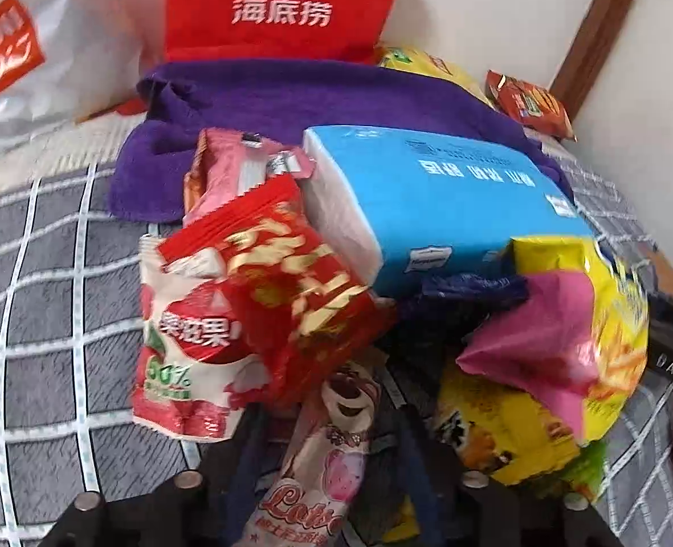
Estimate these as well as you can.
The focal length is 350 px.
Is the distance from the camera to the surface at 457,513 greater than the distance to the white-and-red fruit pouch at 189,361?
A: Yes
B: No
B
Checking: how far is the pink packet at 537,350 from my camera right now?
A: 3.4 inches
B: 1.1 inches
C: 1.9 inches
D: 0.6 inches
A
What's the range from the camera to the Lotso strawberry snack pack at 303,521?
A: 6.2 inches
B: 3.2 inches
B
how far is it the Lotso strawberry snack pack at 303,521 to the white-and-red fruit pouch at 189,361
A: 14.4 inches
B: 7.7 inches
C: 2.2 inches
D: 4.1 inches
C
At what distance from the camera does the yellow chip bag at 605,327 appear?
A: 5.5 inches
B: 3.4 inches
B
